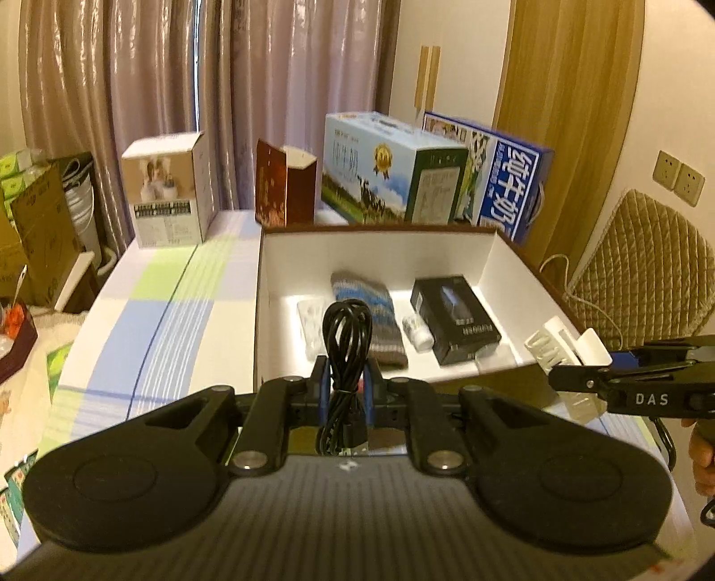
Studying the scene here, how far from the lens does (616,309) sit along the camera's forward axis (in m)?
0.712

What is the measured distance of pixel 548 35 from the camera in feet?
1.580

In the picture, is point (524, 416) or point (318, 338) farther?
point (318, 338)

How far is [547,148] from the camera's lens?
19.95 inches

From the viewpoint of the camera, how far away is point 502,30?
503 mm

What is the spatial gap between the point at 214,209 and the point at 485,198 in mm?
551

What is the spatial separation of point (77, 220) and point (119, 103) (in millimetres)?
516

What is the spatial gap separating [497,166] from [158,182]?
0.598m

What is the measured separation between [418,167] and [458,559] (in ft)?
1.600

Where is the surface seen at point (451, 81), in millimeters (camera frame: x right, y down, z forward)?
(277, -556, 760)

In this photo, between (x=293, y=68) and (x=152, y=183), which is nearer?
(x=152, y=183)

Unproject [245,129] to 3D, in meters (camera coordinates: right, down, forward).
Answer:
(-0.435, -0.649, 1.243)

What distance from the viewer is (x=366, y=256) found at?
449 millimetres

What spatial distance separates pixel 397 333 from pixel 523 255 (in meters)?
0.201

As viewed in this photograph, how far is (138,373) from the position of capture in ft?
1.108

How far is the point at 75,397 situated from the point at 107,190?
1.313 m

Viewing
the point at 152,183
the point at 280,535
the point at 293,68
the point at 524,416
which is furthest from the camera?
the point at 293,68

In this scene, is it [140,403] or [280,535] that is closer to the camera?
[280,535]

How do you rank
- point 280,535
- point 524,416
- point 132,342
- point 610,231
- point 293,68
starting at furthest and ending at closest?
point 293,68 → point 610,231 → point 132,342 → point 524,416 → point 280,535

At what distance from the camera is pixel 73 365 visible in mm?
321

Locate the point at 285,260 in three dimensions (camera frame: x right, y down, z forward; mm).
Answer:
(-83, -31, 431)

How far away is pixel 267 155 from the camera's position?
52.0cm

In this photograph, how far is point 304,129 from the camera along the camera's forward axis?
1.282 meters
